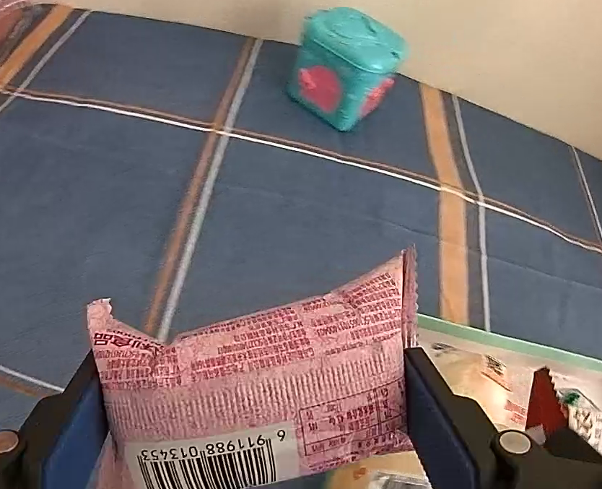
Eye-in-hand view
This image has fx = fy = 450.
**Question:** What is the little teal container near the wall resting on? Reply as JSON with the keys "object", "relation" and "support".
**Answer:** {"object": "teal container", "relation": "on", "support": "blue striped cloth"}

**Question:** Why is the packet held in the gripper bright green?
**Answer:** The packet held in the gripper is actually pink, not green.

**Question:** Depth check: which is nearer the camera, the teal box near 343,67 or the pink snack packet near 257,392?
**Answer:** The closer one is the pink snack packet.

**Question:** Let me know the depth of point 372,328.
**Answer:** About 10.2 centimetres.

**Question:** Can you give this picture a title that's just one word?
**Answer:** Gripped

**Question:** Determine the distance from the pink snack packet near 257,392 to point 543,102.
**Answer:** Around 54.8 centimetres.

